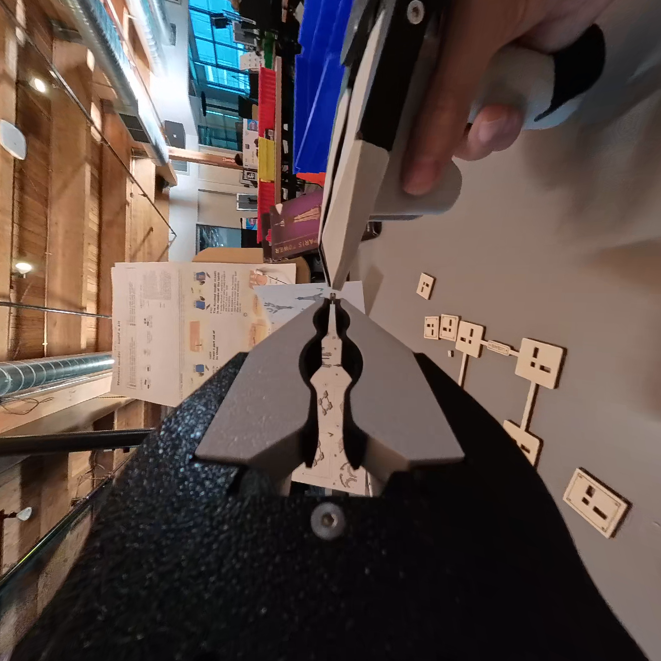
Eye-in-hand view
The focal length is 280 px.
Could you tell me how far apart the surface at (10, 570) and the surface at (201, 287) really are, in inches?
170.8 in

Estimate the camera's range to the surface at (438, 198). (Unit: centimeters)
13.0 cm

